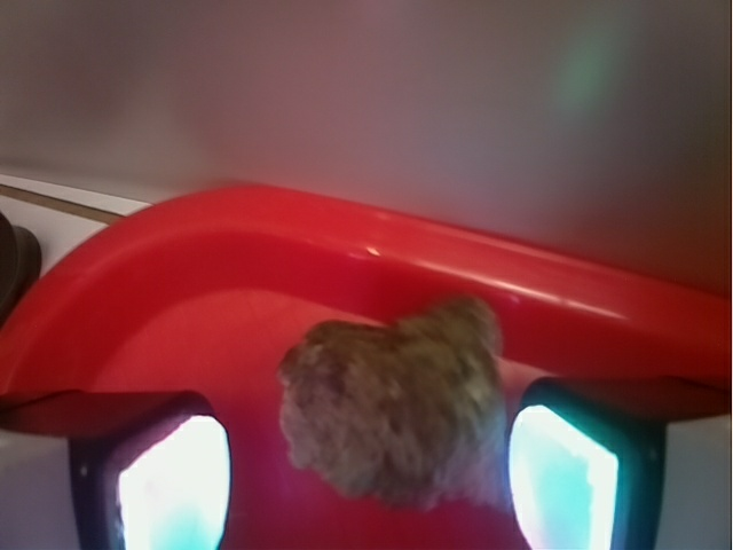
Find the distance between point <16, 279> and the camera. A rough figure will do. Answer: Roughly 10 centimetres.
